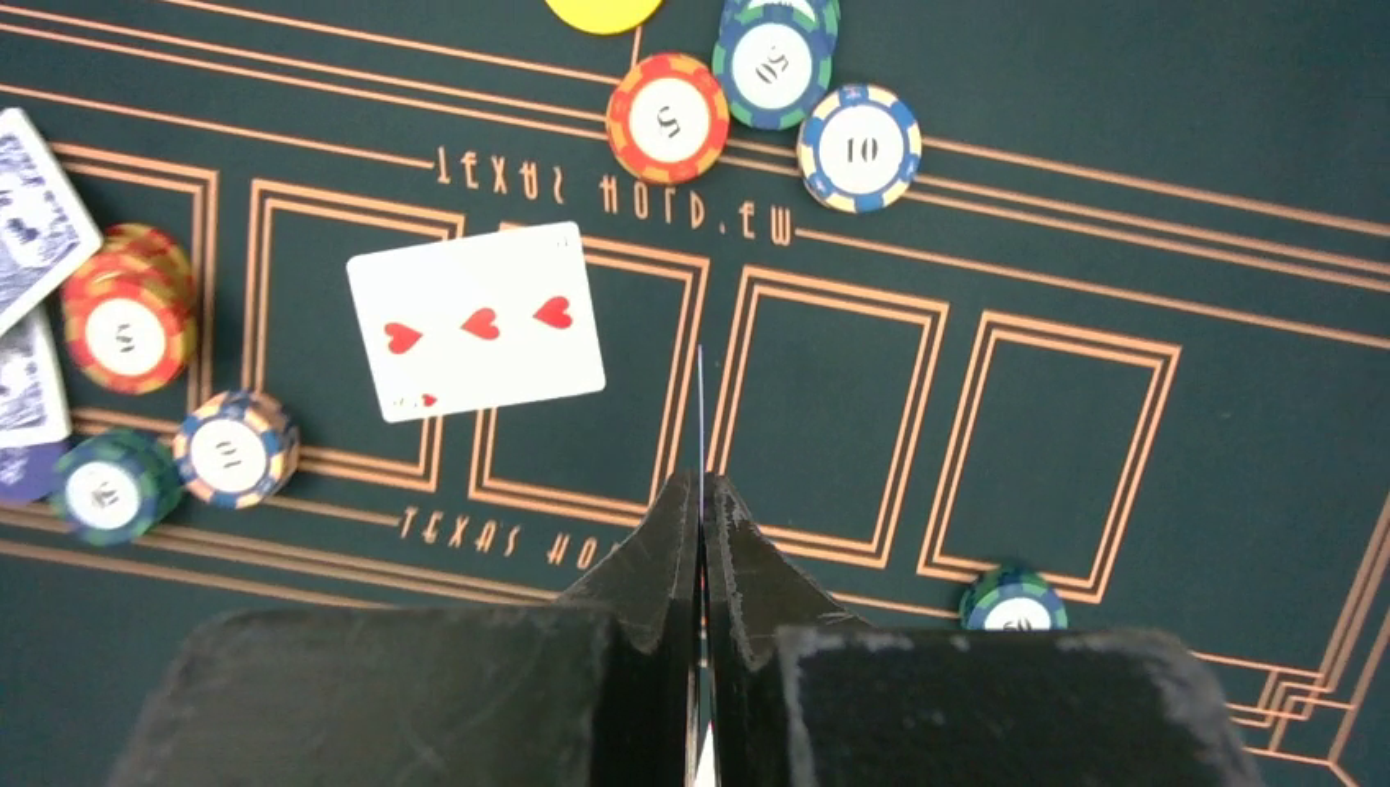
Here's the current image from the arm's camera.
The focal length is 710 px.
The orange chip seen at (667,118) has a depth from the camera of 23.8 cm.
In this image, the depth of the blue chip seen at (859,148) is roughly 23.7 cm.
Ranking the teal chip seen at (776,63) and the single card by depth, the farther comes out as the single card.
Width-wise, the orange chip seen at (667,118) comes in at 4.2 cm.
